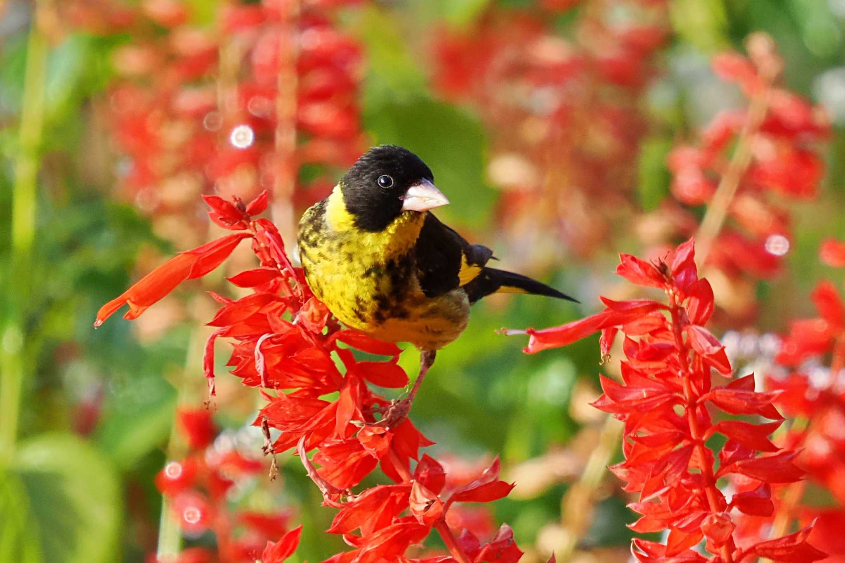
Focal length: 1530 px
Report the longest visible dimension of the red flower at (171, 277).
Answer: 0.042 metres
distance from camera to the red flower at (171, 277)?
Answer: 0.357 metres
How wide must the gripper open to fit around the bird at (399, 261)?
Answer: 0.042 metres
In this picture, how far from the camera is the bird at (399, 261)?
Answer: 0.451 metres
